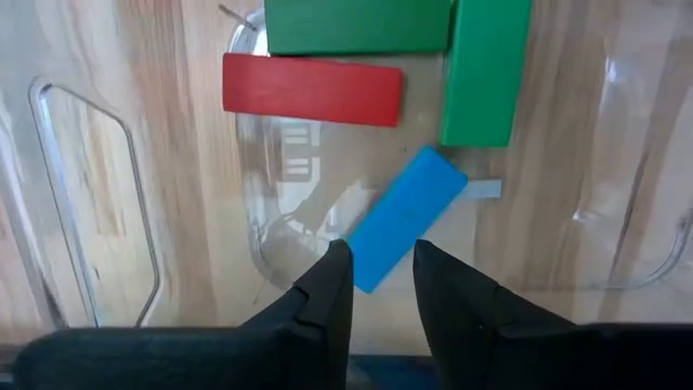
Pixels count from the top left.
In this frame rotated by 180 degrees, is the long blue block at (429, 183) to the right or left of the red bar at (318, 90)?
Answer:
Left.
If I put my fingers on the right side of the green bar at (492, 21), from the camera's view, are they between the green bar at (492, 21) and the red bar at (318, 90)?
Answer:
No.
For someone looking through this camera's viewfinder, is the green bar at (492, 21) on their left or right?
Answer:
Right.
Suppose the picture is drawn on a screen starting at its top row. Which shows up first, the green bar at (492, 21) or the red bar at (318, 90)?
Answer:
The green bar.
